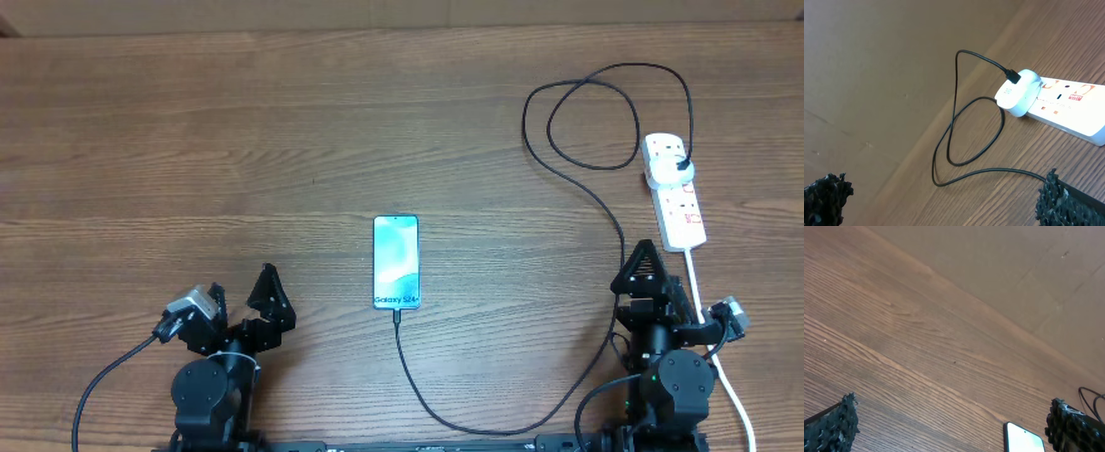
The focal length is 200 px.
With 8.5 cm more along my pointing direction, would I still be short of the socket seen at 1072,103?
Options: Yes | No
Yes
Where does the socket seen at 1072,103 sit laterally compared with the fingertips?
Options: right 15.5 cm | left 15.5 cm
right 15.5 cm
